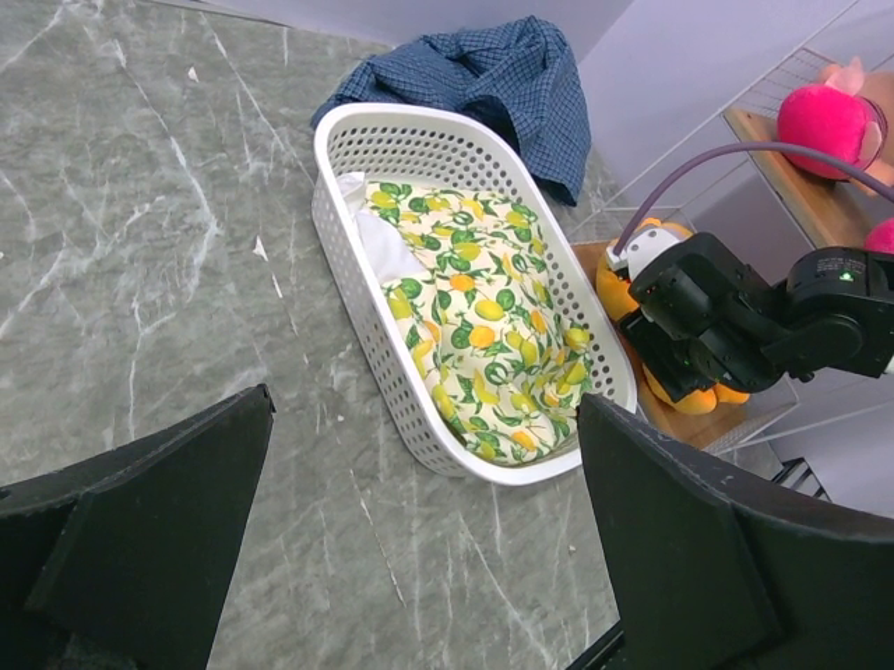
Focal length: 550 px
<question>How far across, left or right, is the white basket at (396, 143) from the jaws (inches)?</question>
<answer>About 1.8 inches to the left, I think.</answer>
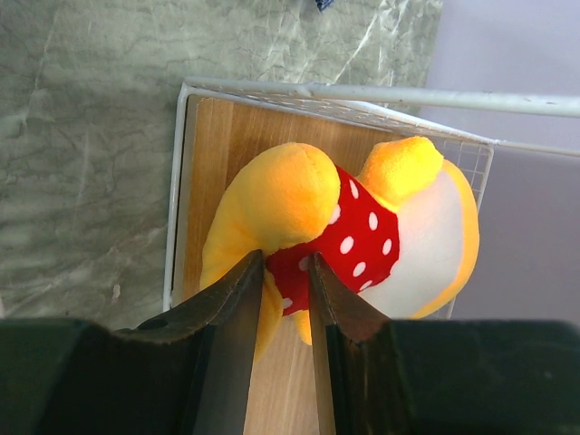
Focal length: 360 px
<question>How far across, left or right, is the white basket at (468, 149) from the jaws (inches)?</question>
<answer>About 5.4 inches to the right, I think.</answer>
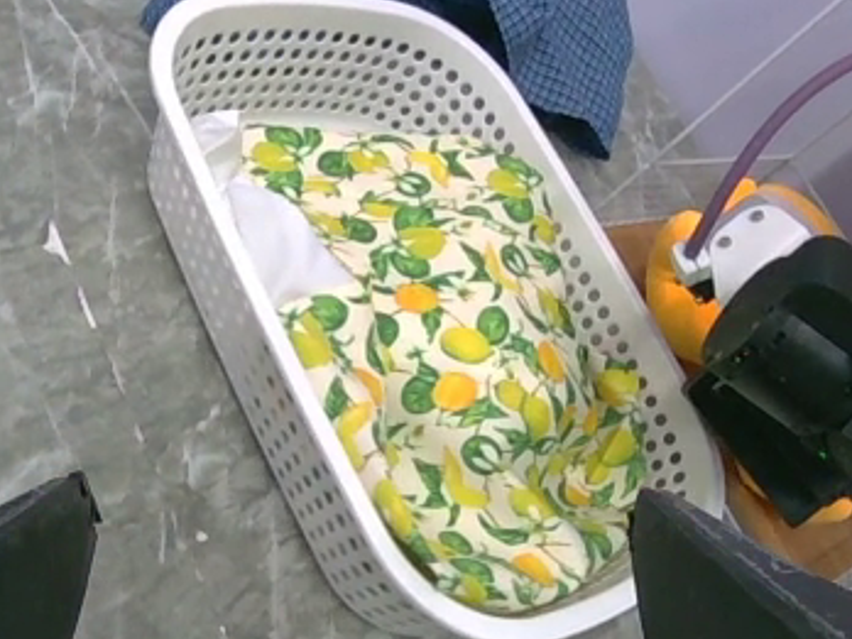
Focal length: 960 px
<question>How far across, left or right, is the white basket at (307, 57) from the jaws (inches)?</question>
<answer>About 1.9 inches to the left, I think.</answer>
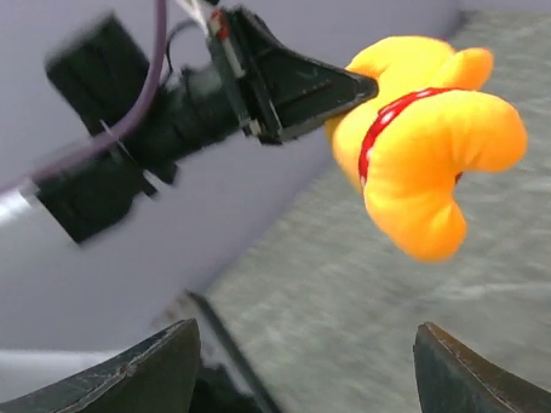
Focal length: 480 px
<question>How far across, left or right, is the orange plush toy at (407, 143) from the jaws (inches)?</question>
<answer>About 2.0 inches to the right, I think.</answer>
